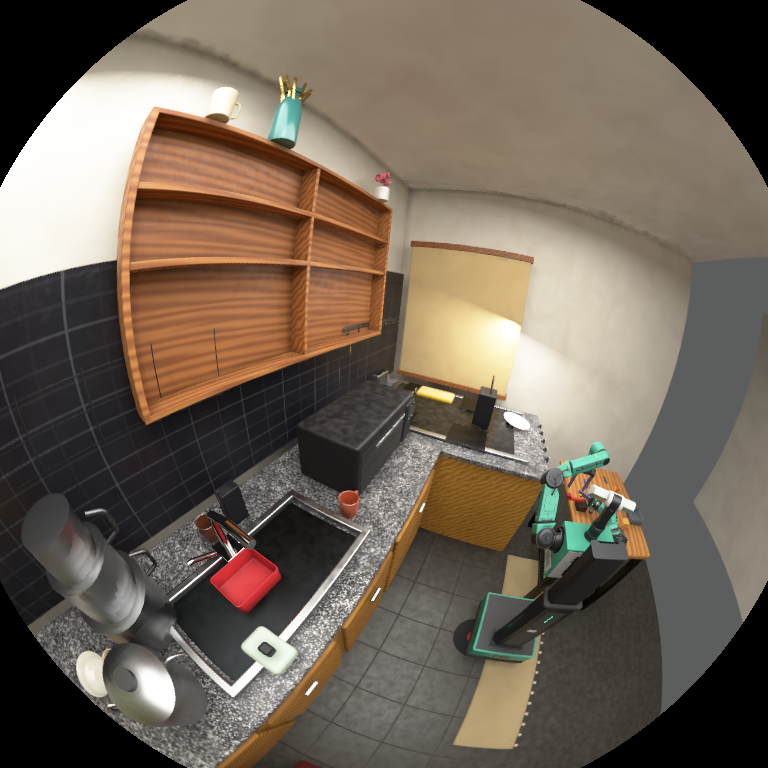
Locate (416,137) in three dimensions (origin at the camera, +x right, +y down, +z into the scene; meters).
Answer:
(0.221, -1.675, 1.193)

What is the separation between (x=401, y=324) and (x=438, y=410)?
1.157 m

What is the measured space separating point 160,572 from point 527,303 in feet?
10.418

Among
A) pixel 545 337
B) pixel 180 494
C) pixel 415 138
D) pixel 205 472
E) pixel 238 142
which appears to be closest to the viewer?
pixel 238 142

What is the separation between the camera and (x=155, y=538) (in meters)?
0.734

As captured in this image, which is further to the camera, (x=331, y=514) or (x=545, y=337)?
(x=545, y=337)

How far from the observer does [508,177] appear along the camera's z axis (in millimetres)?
1509

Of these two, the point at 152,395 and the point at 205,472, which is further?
the point at 205,472

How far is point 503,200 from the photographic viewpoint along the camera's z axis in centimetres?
191.9

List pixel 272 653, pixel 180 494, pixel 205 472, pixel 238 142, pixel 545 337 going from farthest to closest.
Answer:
pixel 545 337 → pixel 205 472 → pixel 180 494 → pixel 238 142 → pixel 272 653

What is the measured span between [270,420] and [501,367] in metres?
2.046

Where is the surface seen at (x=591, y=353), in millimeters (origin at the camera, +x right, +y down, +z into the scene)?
(2074, -305, 2011)

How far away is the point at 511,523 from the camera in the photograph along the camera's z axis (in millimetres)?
1562

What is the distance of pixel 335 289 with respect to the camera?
155.1 centimetres

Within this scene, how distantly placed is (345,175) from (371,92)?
67.4 centimetres

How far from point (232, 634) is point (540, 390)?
2.948m

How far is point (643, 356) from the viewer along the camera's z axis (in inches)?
67.67

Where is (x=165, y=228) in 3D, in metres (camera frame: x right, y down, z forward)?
(-0.731, -0.520, 0.538)

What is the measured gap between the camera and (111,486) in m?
0.507

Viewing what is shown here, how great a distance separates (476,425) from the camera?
191.0 centimetres

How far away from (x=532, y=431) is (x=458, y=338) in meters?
1.111

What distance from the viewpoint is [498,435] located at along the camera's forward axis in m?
1.790

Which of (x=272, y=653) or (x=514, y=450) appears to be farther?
(x=514, y=450)
